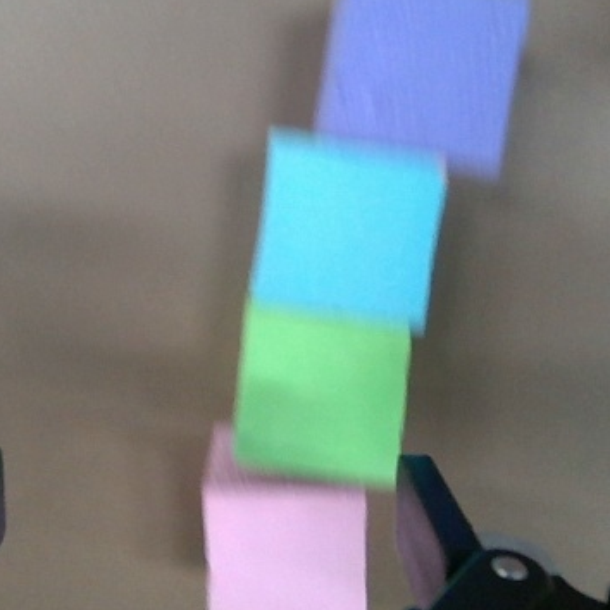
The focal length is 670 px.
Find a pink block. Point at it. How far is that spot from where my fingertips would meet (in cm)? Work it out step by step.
Where the fingertips would meet: pixel (201, 487), depth ≈ 16.4 cm
Pink block: pixel (288, 560), depth ≈ 22.9 cm
Ahead = object depth − fingertip depth = 22.9 − 16.4 = 6.5 cm
Right of the fingertips ≈ 2.6 cm
Down from the fingertips ≈ 5.0 cm
Total distance = √(ahead² + right² + down²) = √(6.5² + 2.6² + 5.0²) = 8.6 cm
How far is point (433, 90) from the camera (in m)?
0.230
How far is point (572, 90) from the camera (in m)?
0.270
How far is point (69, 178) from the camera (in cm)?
28.8
